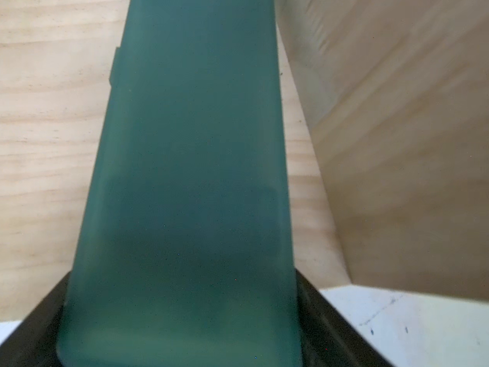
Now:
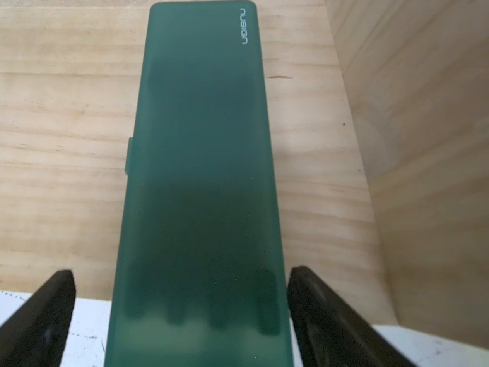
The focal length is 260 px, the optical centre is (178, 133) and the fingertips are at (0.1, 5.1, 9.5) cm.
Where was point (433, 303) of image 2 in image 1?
[382, 253]
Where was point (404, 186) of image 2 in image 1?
[345, 127]
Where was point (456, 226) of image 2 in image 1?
[400, 159]
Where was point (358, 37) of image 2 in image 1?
out of view
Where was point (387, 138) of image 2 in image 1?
[324, 77]
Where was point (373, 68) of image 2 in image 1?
[305, 3]
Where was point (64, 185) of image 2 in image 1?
out of view
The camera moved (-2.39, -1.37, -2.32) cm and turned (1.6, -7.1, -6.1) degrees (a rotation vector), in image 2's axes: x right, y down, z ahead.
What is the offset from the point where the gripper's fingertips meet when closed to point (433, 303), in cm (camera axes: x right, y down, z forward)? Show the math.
In image 1: (382, 253)
Lens distortion: small
With the camera's turn undone = (382, 253) rotated by (-1.6, 7.1, 6.1) degrees = (427, 302)
Shift in x = 427 − 433 = -6 px, too small to triangulate
Depth ≈ 9.8 cm
Right of the camera ≈ 9.6 cm
Down from the camera ≈ 6.0 cm
From the fingertips = (right, down, depth) − fingertips = (9.6, 6.0, 9.8) − (0.1, 5.1, 9.5) = (9.5, 0.9, 0.3) cm
Between the fingers? no
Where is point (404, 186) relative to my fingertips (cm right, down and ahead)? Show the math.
In image 1: (345, 127)
Lens distortion: small, but non-square pixels can throw off triangulation
Depth ≈ 11.2 cm
Right of the camera ≈ 9.8 cm
Down from the camera ≈ 2.1 cm
From the fingertips = (right, down, depth) − fingertips = (9.8, 2.1, 11.2) − (0.1, 5.1, 9.5) = (9.7, -3.0, 1.7) cm
Between the fingers? no
